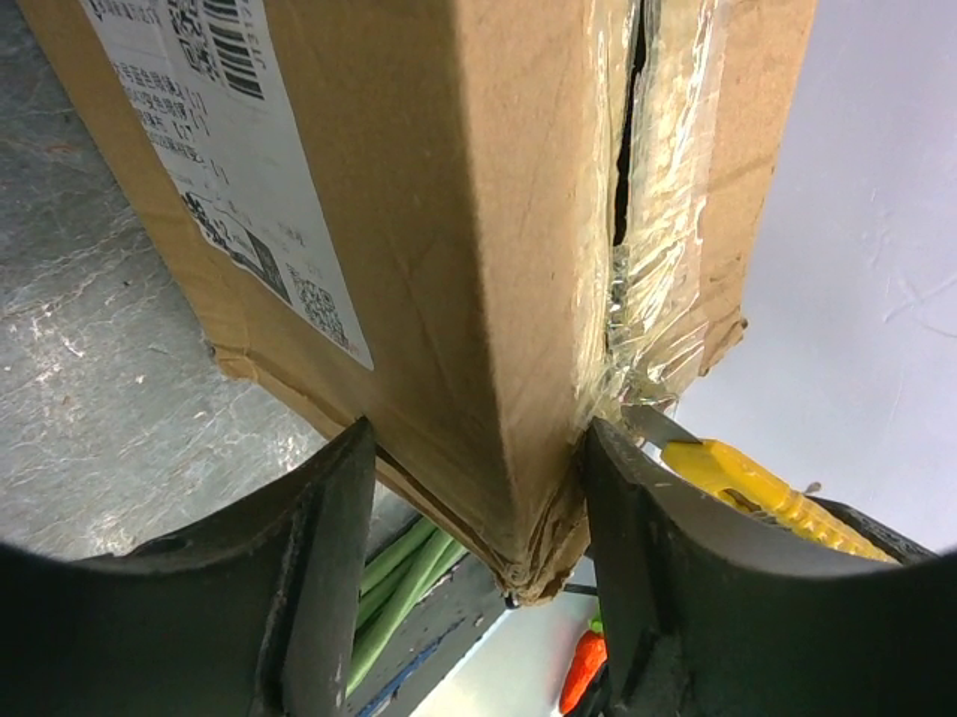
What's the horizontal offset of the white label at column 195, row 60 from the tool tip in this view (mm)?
left 45

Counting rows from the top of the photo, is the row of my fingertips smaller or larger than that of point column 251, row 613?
smaller

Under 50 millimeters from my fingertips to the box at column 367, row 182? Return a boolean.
false

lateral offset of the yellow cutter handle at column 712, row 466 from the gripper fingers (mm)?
right 59

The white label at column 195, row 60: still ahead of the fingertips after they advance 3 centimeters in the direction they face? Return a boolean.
false

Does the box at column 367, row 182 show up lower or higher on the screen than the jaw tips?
higher

